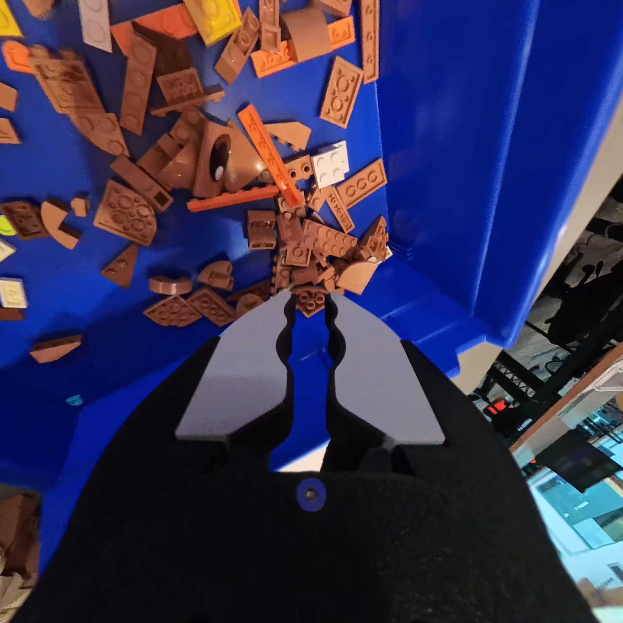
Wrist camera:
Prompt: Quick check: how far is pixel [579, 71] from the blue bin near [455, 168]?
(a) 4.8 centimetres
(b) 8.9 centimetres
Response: (a) 4.8 centimetres

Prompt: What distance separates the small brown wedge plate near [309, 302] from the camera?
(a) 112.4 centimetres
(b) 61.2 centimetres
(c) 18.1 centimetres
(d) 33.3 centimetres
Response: (c) 18.1 centimetres

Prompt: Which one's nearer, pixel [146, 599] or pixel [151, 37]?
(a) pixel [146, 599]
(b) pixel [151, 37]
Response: (a) pixel [146, 599]

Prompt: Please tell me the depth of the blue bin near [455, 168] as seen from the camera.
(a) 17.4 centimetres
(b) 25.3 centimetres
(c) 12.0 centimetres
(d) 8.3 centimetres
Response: (c) 12.0 centimetres

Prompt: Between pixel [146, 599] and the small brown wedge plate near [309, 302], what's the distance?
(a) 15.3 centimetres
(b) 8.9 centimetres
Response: (a) 15.3 centimetres

